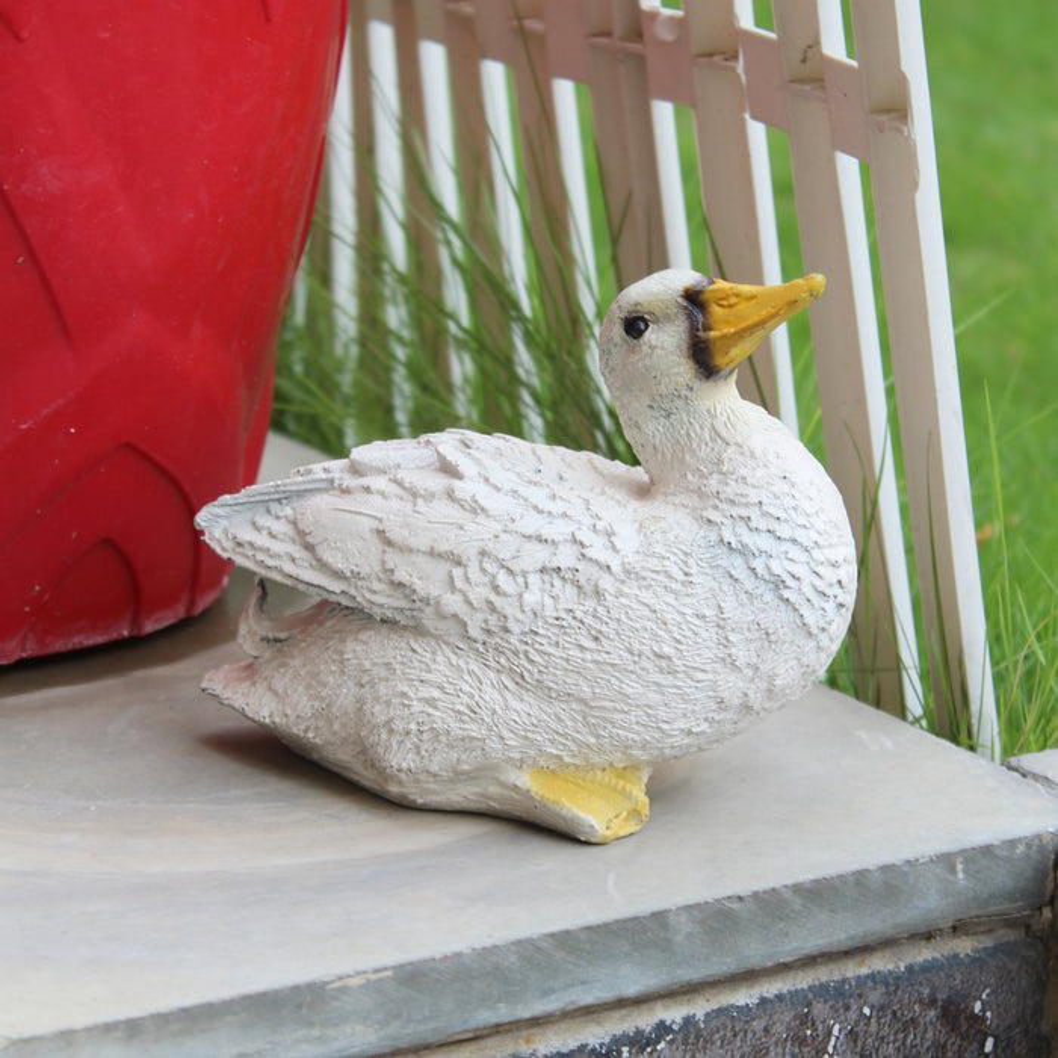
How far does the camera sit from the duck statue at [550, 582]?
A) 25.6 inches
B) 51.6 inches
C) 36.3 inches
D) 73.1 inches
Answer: C
